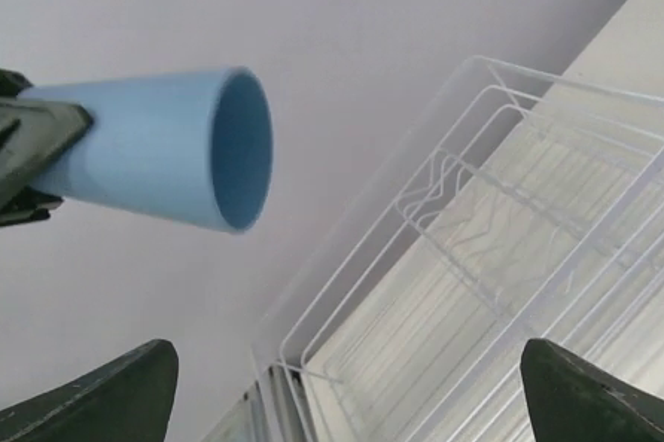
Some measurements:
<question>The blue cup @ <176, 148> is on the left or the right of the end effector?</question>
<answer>left</answer>
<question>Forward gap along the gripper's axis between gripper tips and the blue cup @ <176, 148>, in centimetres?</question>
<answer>about 15 cm</answer>
